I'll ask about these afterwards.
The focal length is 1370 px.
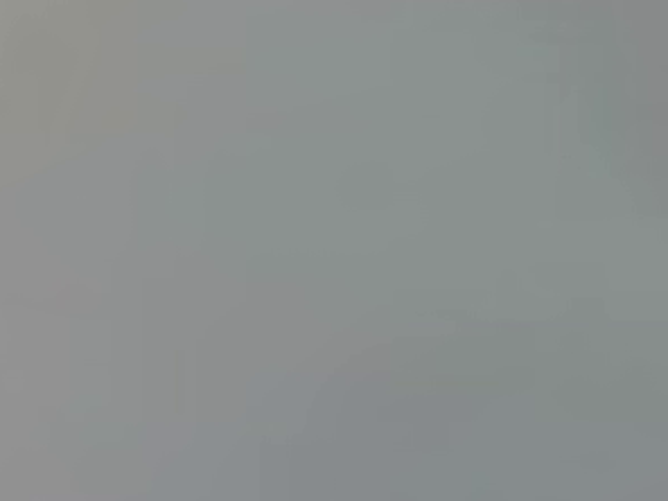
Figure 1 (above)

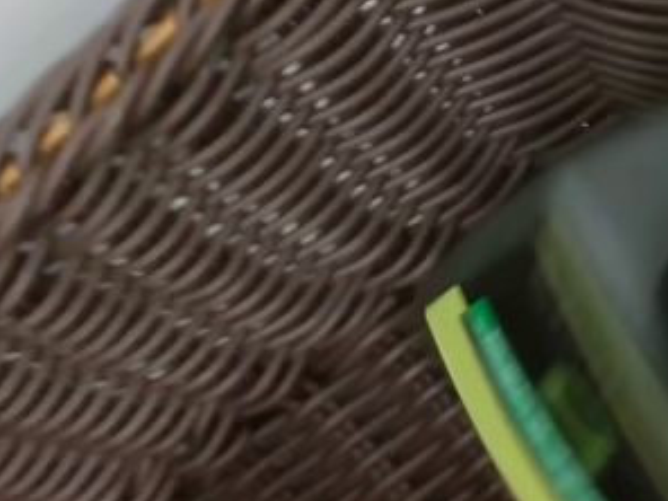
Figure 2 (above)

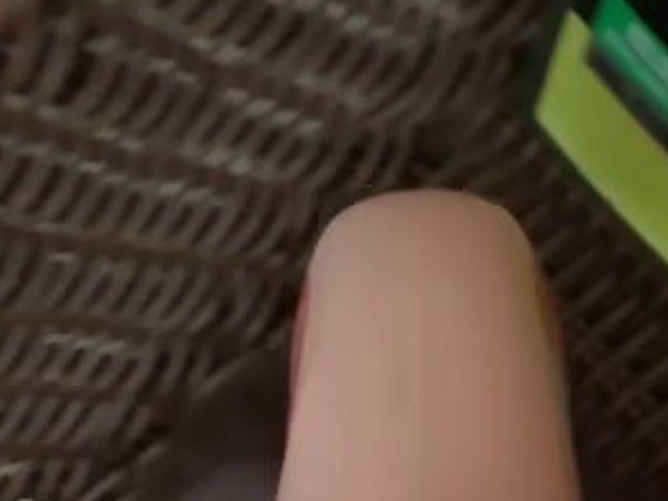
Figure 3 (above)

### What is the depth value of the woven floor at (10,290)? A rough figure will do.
24 centimeters.

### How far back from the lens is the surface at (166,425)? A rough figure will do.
29 centimeters.

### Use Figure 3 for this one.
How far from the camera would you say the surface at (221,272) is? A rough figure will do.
26 centimeters.

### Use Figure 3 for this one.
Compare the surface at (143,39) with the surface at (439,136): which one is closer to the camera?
The surface at (143,39).

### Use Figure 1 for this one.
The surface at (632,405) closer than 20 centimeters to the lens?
No.

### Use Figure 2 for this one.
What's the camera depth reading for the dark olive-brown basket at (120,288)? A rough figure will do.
25 centimeters.

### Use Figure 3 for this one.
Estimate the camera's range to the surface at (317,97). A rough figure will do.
23 centimeters.

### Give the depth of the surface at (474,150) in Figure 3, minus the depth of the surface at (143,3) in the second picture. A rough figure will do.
3 centimeters.

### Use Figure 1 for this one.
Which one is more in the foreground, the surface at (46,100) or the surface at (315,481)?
The surface at (315,481).

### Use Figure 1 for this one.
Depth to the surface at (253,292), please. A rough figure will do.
40 centimeters.

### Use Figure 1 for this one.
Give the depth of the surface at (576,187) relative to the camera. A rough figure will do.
41 centimeters.

